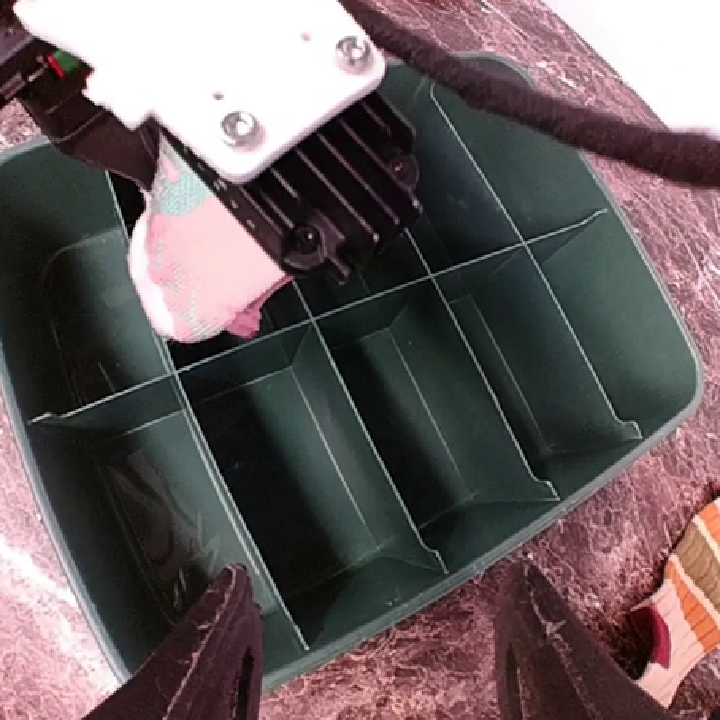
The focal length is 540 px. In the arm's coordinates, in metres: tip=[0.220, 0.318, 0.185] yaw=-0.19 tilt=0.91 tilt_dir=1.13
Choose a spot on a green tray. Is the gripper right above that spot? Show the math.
Green tray: pixel (416, 414)
Spot straight below the gripper: (271, 593)
Gap right in the picture ≈ 0.072 m
Gap up in the picture ≈ 0.096 m
Picture right, in the arm's axes = (cos(yaw), sin(yaw)) = (cos(-0.19), sin(-0.19)) = (0.982, -0.189)
Picture up, in the arm's axes = (-sin(yaw), cos(yaw)) = (0.189, 0.982)
Move = gap right × picture right + gap up × picture up = 0.072 × (0.982, -0.189) + 0.096 × (0.189, 0.982) = (0.089, 0.081) m
Goal = tip + move = (0.220, 0.318) + (0.089, 0.081) = (0.309, 0.399) m
Distance to move = √(0.089² + 0.081²) = 0.120 m
Lined up (within 0.02 m)? 0.120 ≥ 0.02, so no
